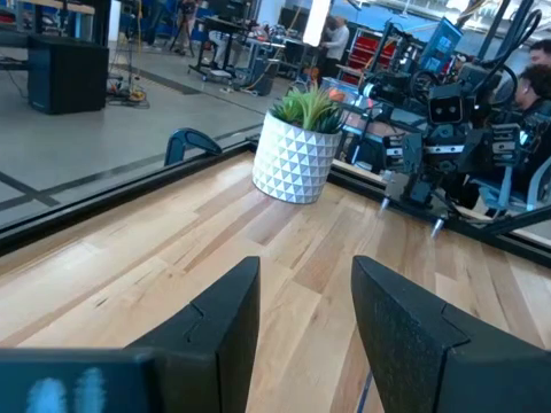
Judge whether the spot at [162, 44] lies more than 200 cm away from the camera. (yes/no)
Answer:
Yes
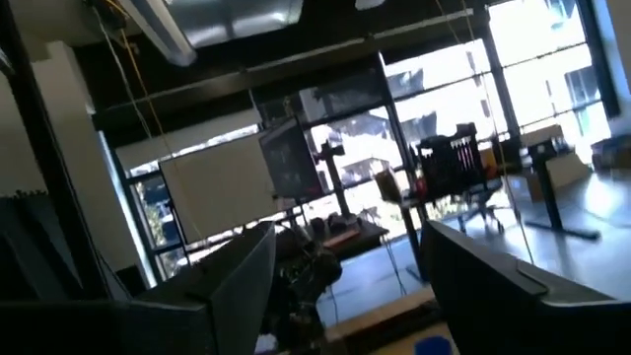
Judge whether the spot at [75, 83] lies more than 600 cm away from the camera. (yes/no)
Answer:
No
